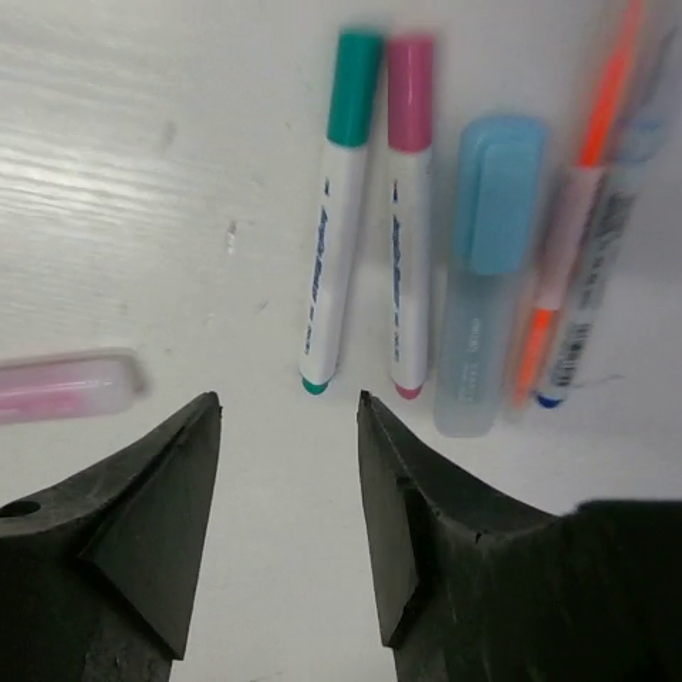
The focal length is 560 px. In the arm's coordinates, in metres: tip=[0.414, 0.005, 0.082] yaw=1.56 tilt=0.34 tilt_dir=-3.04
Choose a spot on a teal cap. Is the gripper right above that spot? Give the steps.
Teal cap: pixel (360, 49)
Spot straight below the gripper: (301, 298)
Offset right in the picture ~ 0.018 m
Offset up in the picture ~ 0.082 m
Picture right, in the arm's axes = (cos(yaw), sin(yaw)) = (cos(1.56), sin(1.56)) = (0.011, 1.000)
Picture up, in the arm's axes = (-sin(yaw), cos(yaw)) = (-1.000, 0.011)
Move = offset right * picture right + offset up * picture up = 0.018 * (0.011, 1.000) + 0.082 * (-1.000, 0.011) = (-0.082, 0.019) m
Goal = tip + move = (0.414, 0.005) + (-0.082, 0.019) = (0.332, 0.024) m
Length of the move = sqrt((-0.082)**2 + 0.019**2) = 0.084 m
Lined up (within 0.02 m)? 0.084 >= 0.02, so no
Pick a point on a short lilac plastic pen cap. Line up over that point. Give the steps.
Short lilac plastic pen cap: pixel (411, 50)
Spot straight below the gripper: (301, 298)
Offset right in the picture ~ 0.032 m
Offset up in the picture ~ 0.081 m
Picture right, in the arm's axes = (cos(yaw), sin(yaw)) = (cos(1.56), sin(1.56)) = (0.011, 1.000)
Picture up, in the arm's axes = (-sin(yaw), cos(yaw)) = (-1.000, 0.011)
Move = offset right * picture right + offset up * picture up = 0.032 * (0.011, 1.000) + 0.081 * (-1.000, 0.011) = (-0.081, 0.033) m
Goal = tip + move = (0.414, 0.005) + (-0.081, 0.033) = (0.333, 0.038) m
Length of the move = sqrt((-0.081)**2 + 0.033**2) = 0.087 m
Already lined up (within 0.02 m)? 0.087 >= 0.02, so no
